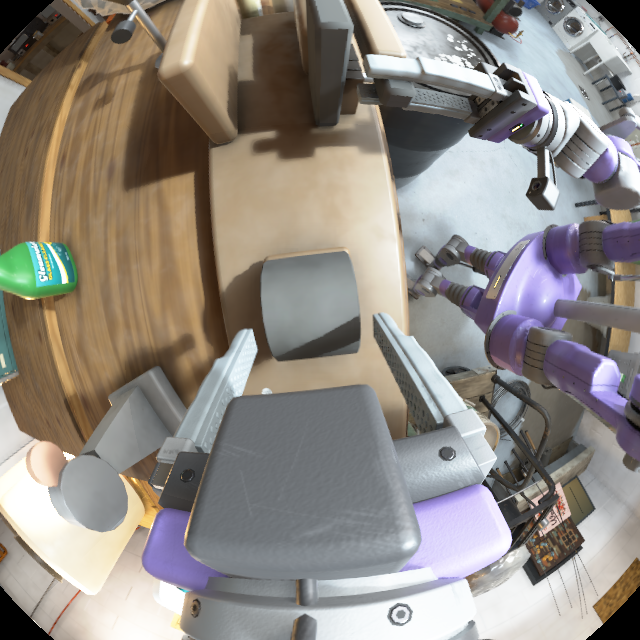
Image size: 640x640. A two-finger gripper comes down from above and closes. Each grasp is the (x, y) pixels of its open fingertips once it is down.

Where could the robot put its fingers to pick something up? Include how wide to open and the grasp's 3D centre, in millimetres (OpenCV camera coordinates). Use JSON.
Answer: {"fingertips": [[258, 314], [365, 301]], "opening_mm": 90, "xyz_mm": [-7, -10, 204]}

